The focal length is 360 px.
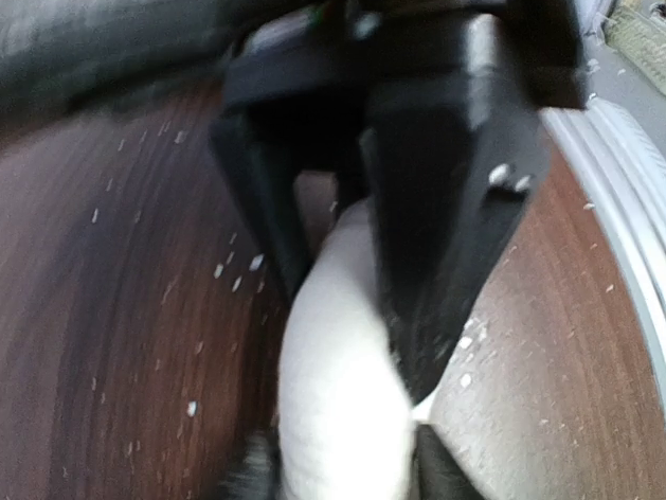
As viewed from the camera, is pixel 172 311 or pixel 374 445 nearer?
pixel 374 445

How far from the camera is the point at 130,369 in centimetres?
10.9

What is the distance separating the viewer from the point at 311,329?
7.9 cm

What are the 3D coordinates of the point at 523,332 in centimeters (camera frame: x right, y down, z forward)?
(7.6, 3.3, 12.6)

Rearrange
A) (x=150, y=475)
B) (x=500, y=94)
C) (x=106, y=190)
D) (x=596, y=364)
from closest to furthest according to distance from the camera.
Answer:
(x=500, y=94) < (x=150, y=475) < (x=596, y=364) < (x=106, y=190)

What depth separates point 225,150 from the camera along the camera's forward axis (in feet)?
0.295

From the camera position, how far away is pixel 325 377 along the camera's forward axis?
0.232 feet

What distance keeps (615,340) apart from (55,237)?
272 millimetres

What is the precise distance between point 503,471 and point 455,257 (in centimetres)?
8.9

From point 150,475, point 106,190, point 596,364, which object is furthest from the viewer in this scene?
point 106,190

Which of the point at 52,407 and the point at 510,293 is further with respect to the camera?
the point at 510,293

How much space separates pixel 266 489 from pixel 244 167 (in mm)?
80

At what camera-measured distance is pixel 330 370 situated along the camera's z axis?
72 mm

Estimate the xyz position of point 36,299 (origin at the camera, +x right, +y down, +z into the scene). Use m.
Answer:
(-0.133, 0.021, 0.121)

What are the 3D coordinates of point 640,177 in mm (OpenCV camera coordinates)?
(231, -57, 196)

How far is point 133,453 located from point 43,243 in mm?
115

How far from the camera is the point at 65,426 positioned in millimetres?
93

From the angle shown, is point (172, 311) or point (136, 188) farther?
point (136, 188)

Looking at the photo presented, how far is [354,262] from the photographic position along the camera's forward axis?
0.090 metres

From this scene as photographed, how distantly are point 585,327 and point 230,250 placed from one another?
157mm

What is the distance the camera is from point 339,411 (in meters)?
0.067

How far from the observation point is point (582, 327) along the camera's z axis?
12.7 centimetres

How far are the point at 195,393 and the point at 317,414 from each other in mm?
60
